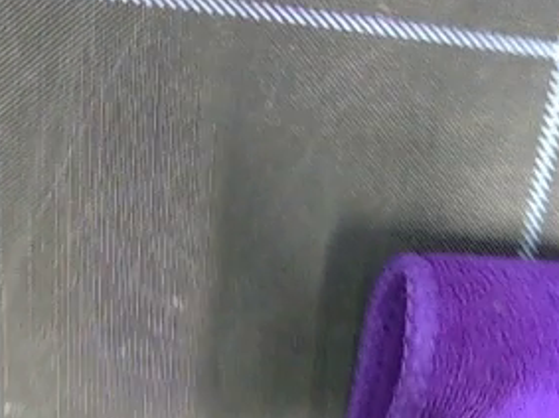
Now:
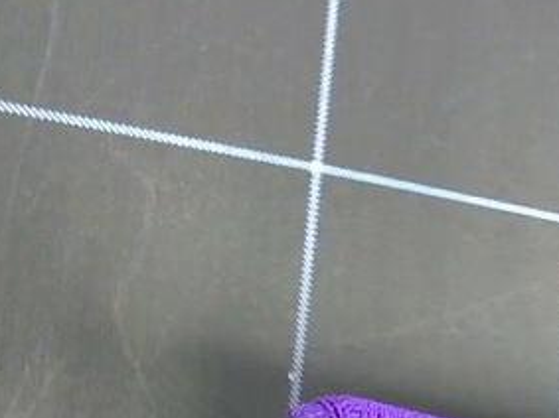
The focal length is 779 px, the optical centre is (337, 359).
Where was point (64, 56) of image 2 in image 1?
out of view
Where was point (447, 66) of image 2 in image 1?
out of view
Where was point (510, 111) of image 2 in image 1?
out of view
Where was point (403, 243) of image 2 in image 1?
out of view
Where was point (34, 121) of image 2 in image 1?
out of view
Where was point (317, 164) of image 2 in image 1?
out of view
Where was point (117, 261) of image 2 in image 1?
out of view
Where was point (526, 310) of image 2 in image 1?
out of view
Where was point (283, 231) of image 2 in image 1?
out of view
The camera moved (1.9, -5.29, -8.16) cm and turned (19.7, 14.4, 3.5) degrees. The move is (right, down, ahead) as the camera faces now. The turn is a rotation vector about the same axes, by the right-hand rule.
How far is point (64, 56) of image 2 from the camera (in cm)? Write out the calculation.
Same point in image 1: out of view, so can't triangulate
Depth ≈ 22.0 cm
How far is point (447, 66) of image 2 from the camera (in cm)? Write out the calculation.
Same point in image 1: out of view, so can't triangulate
Depth ≈ 26.7 cm
